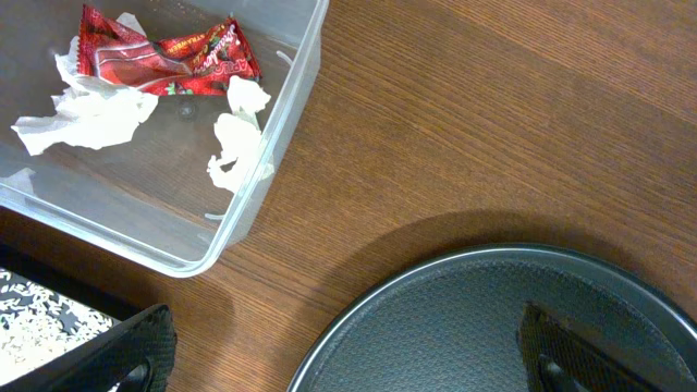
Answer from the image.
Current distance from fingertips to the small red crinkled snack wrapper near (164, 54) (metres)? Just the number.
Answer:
0.260
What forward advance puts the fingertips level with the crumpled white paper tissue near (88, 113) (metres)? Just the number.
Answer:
0.185
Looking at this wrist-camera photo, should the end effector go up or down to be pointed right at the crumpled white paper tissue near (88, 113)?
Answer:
up
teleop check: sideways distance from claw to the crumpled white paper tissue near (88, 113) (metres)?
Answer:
left by 0.190
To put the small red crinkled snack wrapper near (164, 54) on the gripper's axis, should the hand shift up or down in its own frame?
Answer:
up
